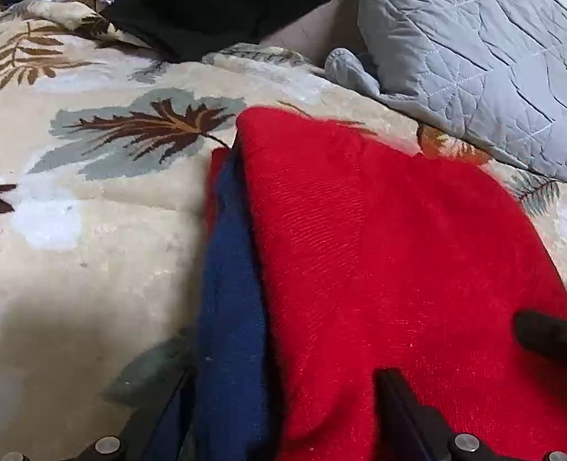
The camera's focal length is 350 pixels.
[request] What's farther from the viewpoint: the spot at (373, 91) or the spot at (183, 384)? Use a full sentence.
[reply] From the camera's viewpoint, the farther of the spot at (373, 91) and the spot at (183, 384) is the spot at (373, 91).
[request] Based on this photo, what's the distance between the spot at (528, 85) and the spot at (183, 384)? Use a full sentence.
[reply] A string stretched from the spot at (528, 85) to the spot at (183, 384) would measure 47.6 centimeters.
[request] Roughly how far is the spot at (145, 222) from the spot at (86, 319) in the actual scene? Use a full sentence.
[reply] The direct distance between the spot at (145, 222) and the spot at (86, 319) works out to 5.9 centimeters.
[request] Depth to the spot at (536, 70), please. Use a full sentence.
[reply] Measured from the camera, the spot at (536, 70) is 33.3 centimeters away.
